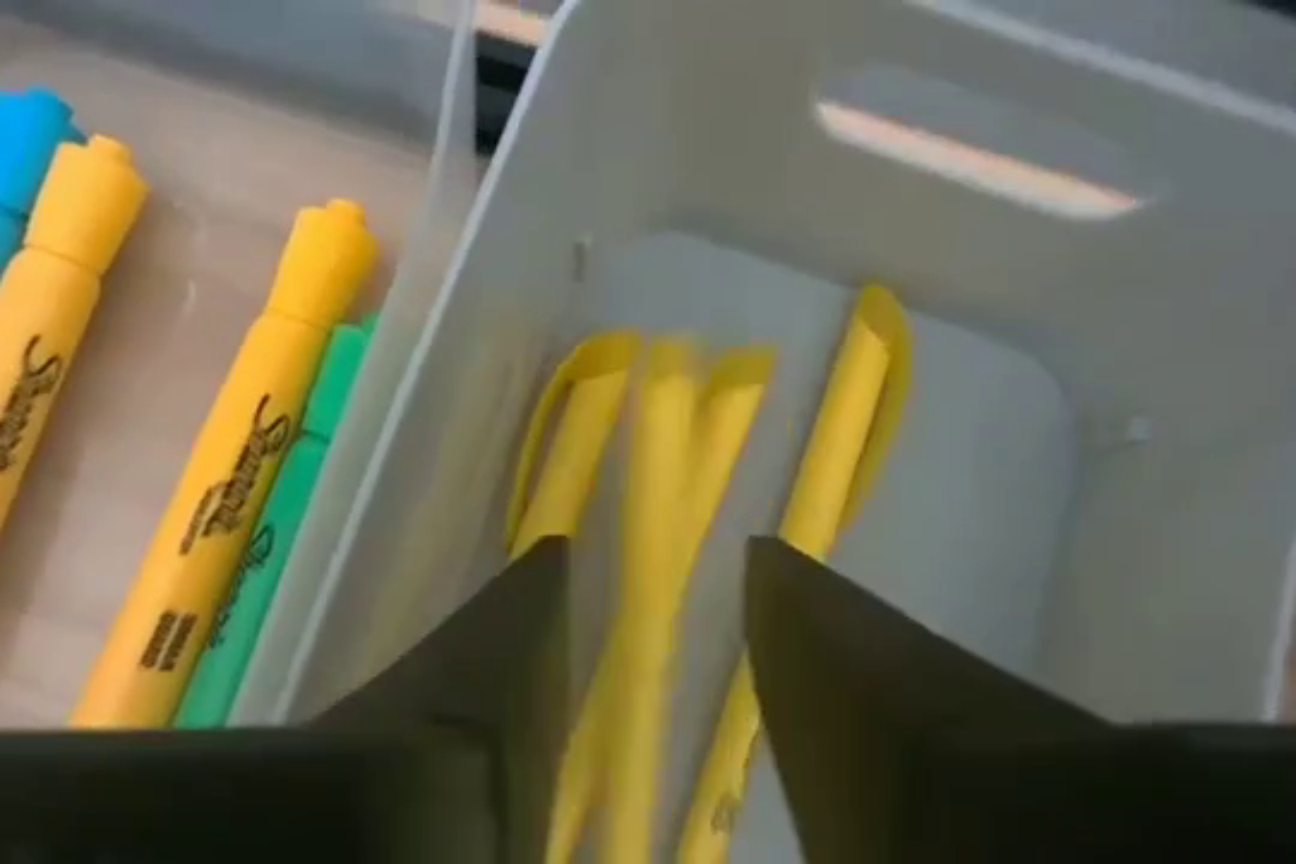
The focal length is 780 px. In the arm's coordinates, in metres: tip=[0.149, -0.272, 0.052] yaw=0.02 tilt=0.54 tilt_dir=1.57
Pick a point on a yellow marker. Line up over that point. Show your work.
Yellow marker: pixel (654, 565)
Spot straight below the gripper: (636, 573)
Gap right in the picture ≈ 0.003 m
Gap up in the picture ≈ 0.002 m
Picture right, in the arm's axes = (cos(yaw), sin(yaw)) = (cos(0.02), sin(0.02)) = (1.000, 0.020)
Picture up, in the arm's axes = (-sin(yaw), cos(yaw)) = (-0.020, 1.000)
Move = gap right × picture right + gap up × picture up = 0.003 × (1.000, 0.020) + 0.002 × (-0.020, 1.000) = (0.003, 0.002) m
Goal = tip + move = (0.149, -0.272) + (0.003, 0.002) = (0.152, -0.270) m
Length of the move = √(0.003² + 0.002²) = 0.004 m
Lined up before the move (within 0.02 m)? 0.004 < 0.02, so yes
